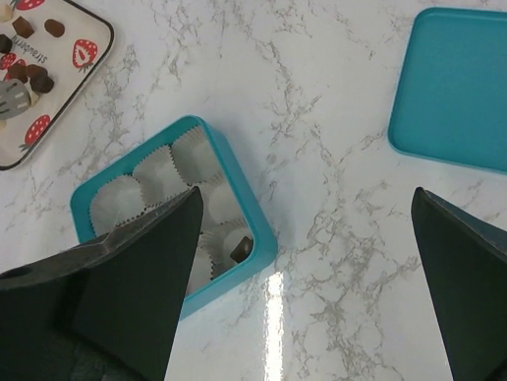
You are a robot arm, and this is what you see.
Q: hmm, the box near column 238, row 275... left of my hand or right?
Options: left | right
A: left
Q: How much more must the gripper move forward for its fingers to be level with the box near column 238, row 275?
Options: 6.8cm | 3.3cm
A: 6.8cm
